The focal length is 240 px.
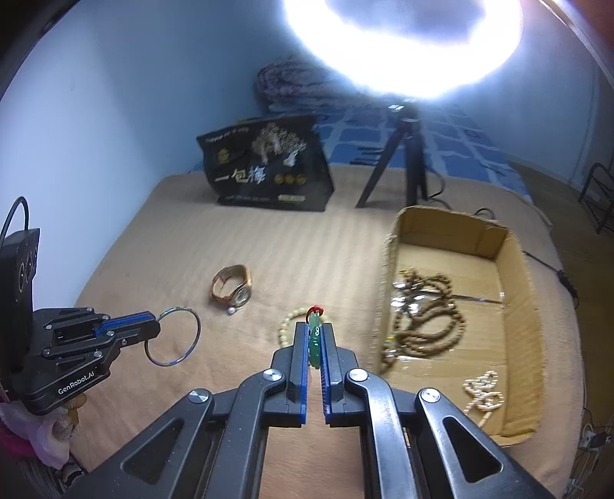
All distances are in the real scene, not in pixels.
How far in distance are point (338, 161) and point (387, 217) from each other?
244 mm

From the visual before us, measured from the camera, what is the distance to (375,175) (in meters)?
0.332

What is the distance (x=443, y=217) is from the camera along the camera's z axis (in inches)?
10.45

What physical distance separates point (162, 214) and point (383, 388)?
0.581 metres

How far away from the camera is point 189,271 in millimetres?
350

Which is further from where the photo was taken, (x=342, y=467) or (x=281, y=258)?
(x=281, y=258)

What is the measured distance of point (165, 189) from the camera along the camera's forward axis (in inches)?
21.81

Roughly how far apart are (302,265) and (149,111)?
2.127 feet

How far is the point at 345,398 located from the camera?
0.073 metres

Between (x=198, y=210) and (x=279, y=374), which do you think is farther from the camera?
(x=198, y=210)

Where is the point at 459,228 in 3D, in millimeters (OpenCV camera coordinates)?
(200, -51, 265)

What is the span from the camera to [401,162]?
490 millimetres

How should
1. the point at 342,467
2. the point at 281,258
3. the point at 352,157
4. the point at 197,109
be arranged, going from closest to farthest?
the point at 342,467 < the point at 281,258 < the point at 352,157 < the point at 197,109

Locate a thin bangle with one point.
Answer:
[175, 336]

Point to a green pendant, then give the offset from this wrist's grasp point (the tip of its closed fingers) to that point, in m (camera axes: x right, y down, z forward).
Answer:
(315, 339), offset (0.002, 0.000, -0.014)

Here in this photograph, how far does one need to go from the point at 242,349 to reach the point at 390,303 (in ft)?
0.591

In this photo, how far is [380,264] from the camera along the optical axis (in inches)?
11.97

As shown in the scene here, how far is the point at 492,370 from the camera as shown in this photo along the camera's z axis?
0.593 ft

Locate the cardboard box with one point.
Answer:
(517, 268)

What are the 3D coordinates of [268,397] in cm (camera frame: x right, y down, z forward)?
(-1.4, 4.5, 7.1)
